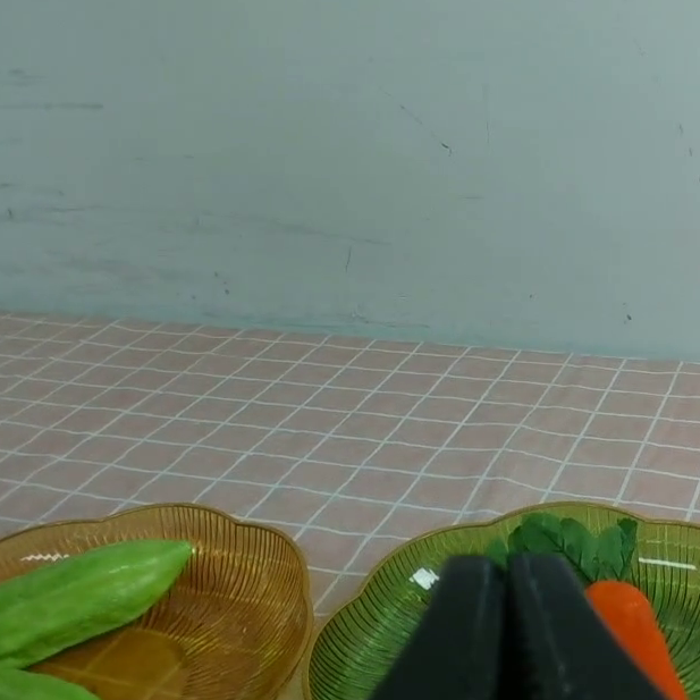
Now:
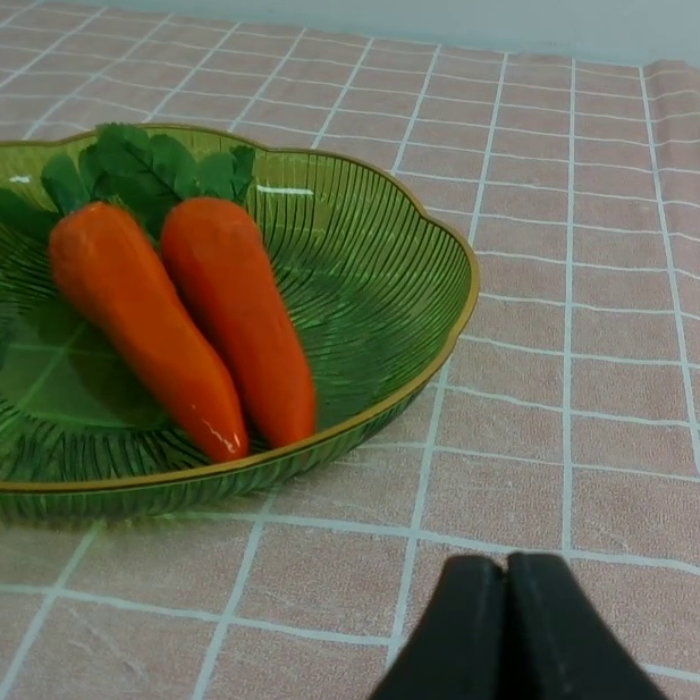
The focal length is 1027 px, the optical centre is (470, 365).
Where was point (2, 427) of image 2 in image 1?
out of view
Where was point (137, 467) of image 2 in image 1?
out of view
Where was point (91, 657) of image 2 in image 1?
out of view
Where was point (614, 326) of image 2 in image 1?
out of view
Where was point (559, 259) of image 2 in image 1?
out of view
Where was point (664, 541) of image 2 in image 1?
out of view
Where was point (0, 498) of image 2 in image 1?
out of view
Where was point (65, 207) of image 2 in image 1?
hidden
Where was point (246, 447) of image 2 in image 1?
out of view
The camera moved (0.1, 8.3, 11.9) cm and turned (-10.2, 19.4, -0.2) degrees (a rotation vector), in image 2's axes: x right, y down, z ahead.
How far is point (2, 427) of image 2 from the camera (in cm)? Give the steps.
Match in image 1: out of view, so can't triangulate
Depth by eye ≈ 35.6 cm
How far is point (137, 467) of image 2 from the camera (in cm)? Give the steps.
Match in image 1: out of view, so can't triangulate
Depth by eye ≈ 34.3 cm
